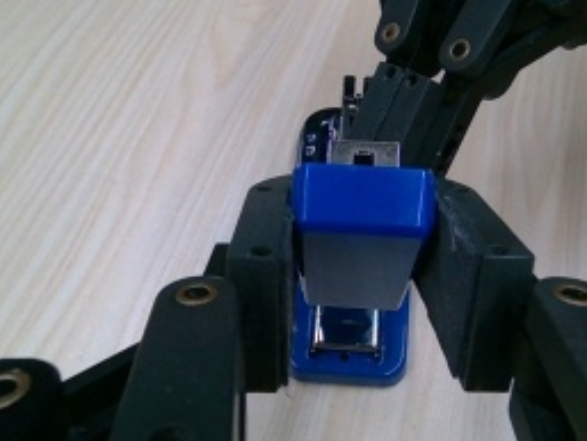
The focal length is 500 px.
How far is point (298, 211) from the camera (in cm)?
8.7
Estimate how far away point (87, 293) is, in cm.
22.0
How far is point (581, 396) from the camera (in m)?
0.057
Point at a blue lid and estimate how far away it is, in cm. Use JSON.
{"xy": [362, 202], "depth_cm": 8.7}
